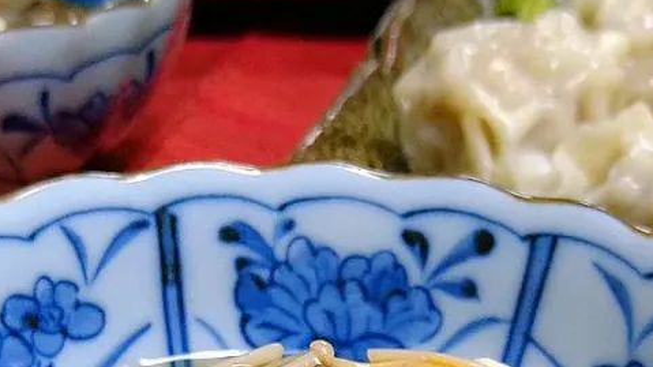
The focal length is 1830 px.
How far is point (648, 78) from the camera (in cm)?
33.8
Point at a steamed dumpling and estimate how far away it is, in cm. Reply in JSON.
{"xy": [521, 105], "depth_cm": 32.3}
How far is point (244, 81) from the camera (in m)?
0.36
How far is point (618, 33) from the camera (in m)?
0.34
